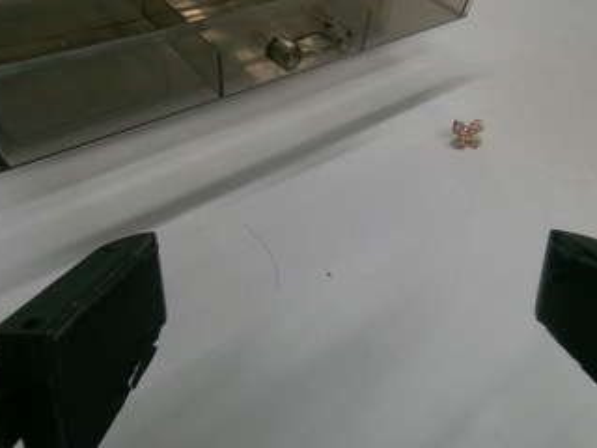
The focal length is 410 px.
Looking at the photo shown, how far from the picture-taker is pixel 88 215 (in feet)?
0.519

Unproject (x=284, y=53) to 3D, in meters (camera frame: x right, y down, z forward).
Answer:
(-0.005, -0.060, 0.143)

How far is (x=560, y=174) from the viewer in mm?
190

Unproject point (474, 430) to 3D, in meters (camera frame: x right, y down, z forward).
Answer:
(0.052, 0.060, 0.116)

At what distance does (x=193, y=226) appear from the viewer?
0.158m

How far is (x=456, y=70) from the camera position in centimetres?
24.6

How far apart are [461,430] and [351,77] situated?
18.6 centimetres

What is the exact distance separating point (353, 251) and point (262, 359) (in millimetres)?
54

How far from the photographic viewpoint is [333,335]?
0.133m

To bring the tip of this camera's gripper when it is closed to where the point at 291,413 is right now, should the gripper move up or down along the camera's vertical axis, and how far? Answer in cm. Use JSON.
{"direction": "down", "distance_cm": 4.7}

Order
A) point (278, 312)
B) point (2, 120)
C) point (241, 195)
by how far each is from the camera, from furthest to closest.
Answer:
1. point (241, 195)
2. point (278, 312)
3. point (2, 120)

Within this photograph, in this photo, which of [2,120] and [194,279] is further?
[194,279]

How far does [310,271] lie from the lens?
14.8cm

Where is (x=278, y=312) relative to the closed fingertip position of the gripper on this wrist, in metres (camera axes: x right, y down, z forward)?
(-0.019, 0.022, 0.024)

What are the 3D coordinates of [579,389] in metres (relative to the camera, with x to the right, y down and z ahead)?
(0.089, 0.052, 0.125)

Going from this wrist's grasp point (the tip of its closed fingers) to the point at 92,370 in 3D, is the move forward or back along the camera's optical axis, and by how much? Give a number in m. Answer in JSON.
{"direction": "back", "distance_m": 0.049}

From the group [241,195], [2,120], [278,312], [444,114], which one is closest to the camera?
[2,120]

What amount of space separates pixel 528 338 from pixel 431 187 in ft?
0.240

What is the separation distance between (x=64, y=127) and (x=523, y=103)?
228 mm

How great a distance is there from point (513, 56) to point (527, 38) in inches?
1.40

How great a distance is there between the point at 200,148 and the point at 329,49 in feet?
0.238

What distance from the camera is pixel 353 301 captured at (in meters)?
0.141

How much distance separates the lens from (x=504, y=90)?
0.234 m

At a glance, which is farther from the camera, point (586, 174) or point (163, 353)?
point (586, 174)

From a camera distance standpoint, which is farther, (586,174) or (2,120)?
(586,174)

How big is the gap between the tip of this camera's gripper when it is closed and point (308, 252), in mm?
41

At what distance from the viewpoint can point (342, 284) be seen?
0.145 m
